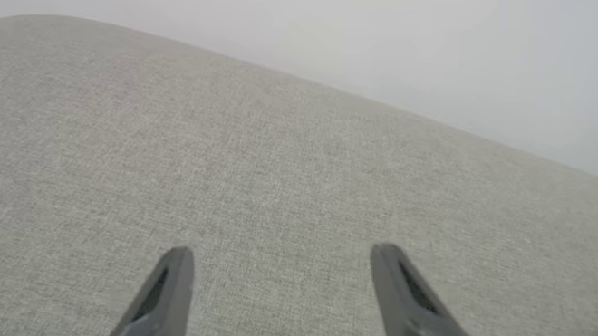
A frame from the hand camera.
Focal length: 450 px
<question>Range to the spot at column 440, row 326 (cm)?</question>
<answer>Somewhere near 7.7 cm.</answer>
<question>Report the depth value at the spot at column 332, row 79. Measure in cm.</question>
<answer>It's about 57.0 cm away.</answer>
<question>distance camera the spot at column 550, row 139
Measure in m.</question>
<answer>About 0.588 m from the camera.</answer>
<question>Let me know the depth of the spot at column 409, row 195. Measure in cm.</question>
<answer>28.8 cm, roughly.</answer>
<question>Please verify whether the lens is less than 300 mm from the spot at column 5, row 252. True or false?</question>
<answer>true</answer>
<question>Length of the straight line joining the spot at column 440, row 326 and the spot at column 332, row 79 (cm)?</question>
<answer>It's about 51.3 cm.</answer>
